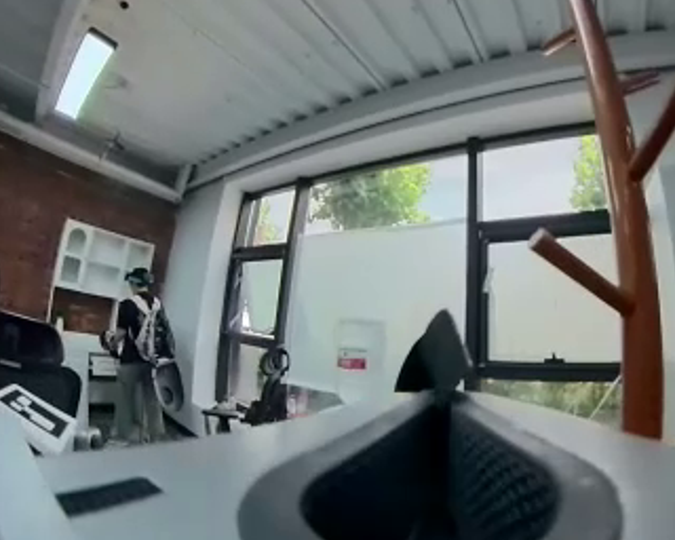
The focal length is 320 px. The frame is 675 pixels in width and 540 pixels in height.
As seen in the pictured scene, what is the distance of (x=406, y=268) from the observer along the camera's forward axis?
7.117 feet

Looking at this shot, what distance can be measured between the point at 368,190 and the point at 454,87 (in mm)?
1071

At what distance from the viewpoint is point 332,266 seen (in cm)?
262.6

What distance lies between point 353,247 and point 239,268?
4.948 feet

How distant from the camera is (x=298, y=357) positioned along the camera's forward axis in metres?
2.72

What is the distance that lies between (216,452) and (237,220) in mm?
3716

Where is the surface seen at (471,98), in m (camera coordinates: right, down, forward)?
(0.803, -1.108, 1.722)

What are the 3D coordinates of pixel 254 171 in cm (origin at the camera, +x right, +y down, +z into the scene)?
(-84.4, -93.4, 314.7)

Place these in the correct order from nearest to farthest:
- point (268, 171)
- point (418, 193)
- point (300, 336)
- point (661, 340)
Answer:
point (661, 340), point (418, 193), point (300, 336), point (268, 171)

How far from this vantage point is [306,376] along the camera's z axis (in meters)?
2.63

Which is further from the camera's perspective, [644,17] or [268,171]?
[268,171]

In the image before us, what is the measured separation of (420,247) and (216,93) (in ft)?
6.83

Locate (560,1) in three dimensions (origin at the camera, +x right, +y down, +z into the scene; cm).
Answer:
(107.4, -144.8, 104.4)

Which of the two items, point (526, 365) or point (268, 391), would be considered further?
point (268, 391)

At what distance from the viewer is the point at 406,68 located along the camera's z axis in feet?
6.09

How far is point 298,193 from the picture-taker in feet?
9.85

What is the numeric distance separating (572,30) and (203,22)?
7.546 feet

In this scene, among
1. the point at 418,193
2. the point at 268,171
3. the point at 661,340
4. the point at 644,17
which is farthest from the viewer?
the point at 268,171

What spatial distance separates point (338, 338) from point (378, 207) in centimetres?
115.8

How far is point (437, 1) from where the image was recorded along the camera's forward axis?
1294 millimetres

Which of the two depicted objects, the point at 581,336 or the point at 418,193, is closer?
the point at 581,336

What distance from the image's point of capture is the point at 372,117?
2.15 metres

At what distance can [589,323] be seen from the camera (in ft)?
4.46
